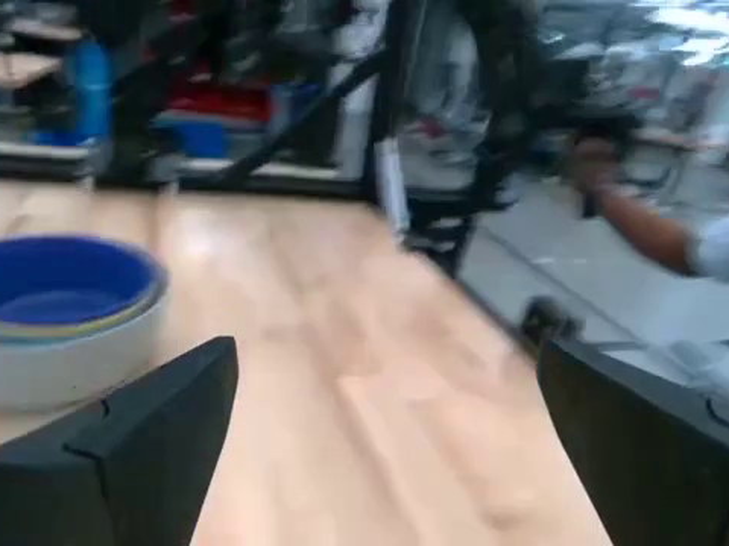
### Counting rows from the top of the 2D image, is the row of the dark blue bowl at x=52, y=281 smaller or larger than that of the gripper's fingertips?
smaller

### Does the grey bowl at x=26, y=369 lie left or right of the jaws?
left

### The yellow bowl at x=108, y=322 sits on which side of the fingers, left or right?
left

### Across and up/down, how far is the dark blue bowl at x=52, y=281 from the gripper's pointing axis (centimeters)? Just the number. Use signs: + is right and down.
-23.6, 7.4

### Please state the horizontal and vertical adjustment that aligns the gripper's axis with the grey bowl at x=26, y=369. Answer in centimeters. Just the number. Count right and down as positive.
-19.0, 8.6

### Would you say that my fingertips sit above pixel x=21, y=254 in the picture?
no

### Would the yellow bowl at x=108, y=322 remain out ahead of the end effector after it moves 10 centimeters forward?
yes

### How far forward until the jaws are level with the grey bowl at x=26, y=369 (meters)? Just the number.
0.141

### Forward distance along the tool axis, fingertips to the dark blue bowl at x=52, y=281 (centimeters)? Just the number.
25.1

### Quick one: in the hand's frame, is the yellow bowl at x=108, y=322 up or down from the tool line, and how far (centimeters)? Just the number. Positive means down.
7.4

